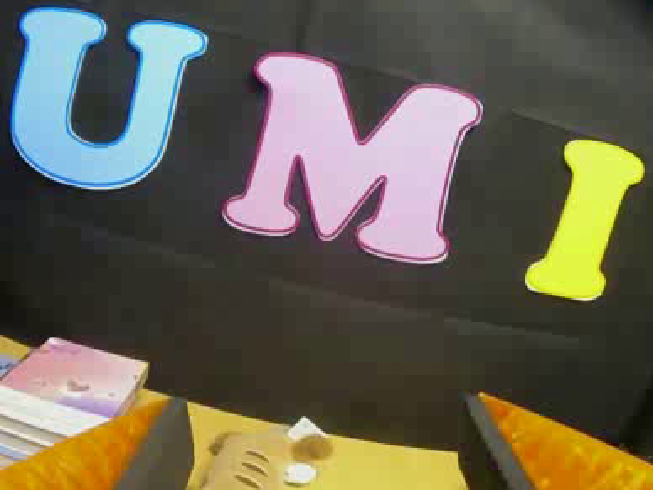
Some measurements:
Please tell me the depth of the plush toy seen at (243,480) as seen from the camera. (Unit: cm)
60.0 centimeters.
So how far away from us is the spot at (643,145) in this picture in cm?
88.8 centimeters.
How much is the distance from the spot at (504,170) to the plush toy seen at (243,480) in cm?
67.3 centimeters.
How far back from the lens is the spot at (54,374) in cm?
67.0 centimeters.
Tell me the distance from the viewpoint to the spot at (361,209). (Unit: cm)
89.6 centimeters.
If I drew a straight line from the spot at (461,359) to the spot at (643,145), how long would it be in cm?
55.9 centimeters.
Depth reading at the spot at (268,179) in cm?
87.8 centimeters.
